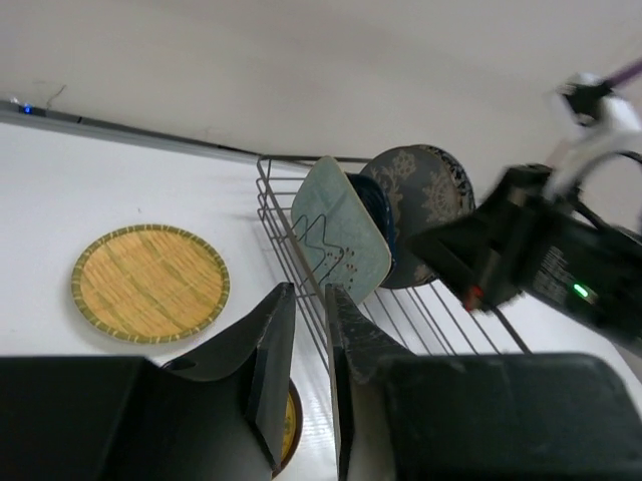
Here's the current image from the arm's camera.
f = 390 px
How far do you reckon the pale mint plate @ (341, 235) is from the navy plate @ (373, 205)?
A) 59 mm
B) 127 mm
A

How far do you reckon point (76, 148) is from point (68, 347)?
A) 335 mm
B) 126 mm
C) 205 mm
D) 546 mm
A

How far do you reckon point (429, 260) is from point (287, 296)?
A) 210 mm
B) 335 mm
A

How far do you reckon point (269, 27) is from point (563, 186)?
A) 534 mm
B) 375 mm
A

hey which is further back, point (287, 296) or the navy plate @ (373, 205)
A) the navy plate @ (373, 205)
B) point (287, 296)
A

